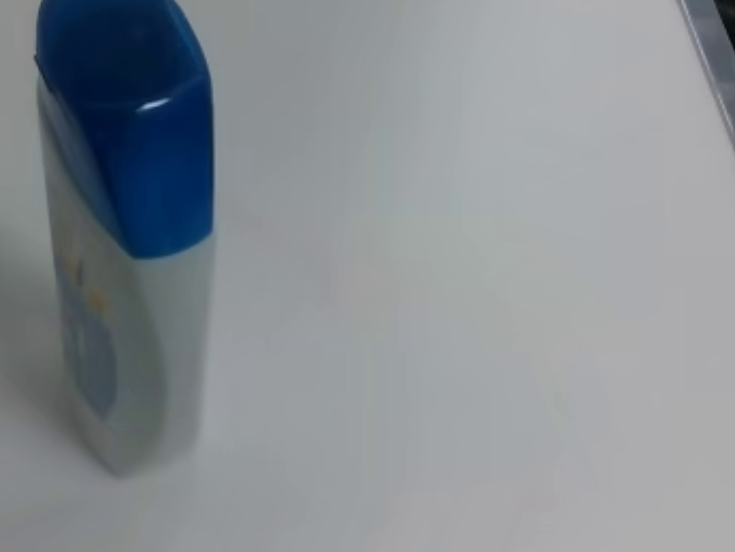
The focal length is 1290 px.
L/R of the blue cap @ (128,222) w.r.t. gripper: left
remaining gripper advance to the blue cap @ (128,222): 15.7 centimetres
